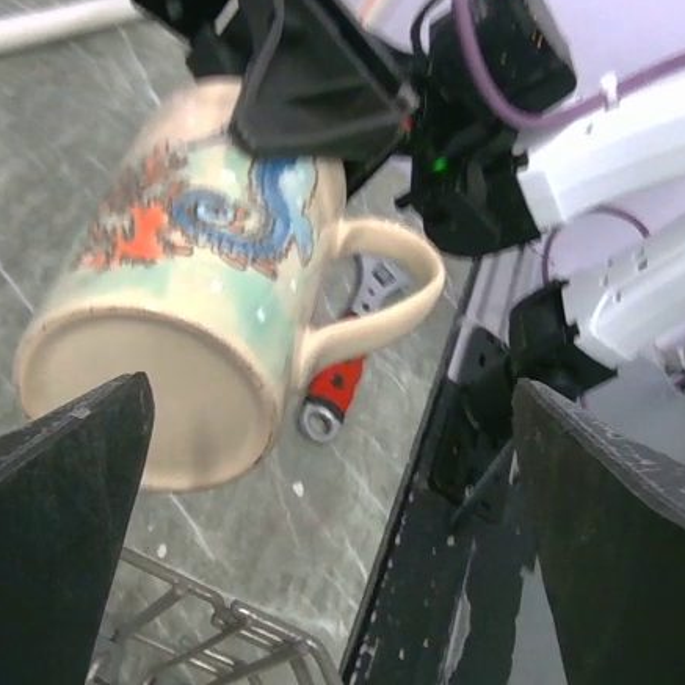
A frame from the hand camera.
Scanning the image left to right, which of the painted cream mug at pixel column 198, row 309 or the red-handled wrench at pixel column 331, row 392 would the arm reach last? the red-handled wrench
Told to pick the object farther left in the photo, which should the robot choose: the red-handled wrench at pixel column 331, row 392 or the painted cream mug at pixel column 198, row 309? the painted cream mug
